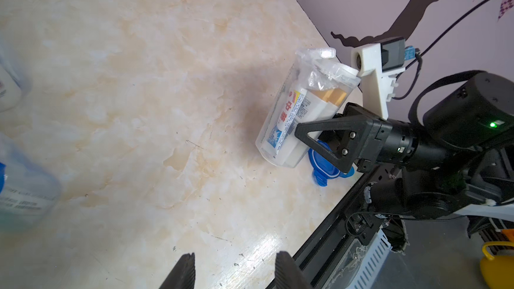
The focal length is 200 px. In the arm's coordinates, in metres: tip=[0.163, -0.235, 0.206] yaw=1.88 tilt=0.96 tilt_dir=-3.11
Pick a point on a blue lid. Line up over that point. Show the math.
Blue lid: pixel (326, 171)
Spot straight below the gripper: (178, 256)
Gap right in the image ≈ 0.279 m
Gap up in the image ≈ 0.145 m
Image right, in the arm's axes = (cos(yaw), sin(yaw)) = (cos(1.88), sin(1.88)) = (-0.304, 0.953)
Image up, in the arm's axes = (-sin(yaw), cos(yaw)) = (-0.953, -0.304)
Move = gap right * image right + gap up * image up = 0.279 * (-0.304, 0.953) + 0.145 * (-0.953, -0.304) = (-0.223, 0.222) m
Goal = tip + move = (0.163, -0.235) + (-0.223, 0.222) = (-0.060, -0.013) m
Length of the move = sqrt((-0.223)^2 + 0.222^2) = 0.315 m
Lined up before moving (within 0.02 m)? 0.315 >= 0.02, so no
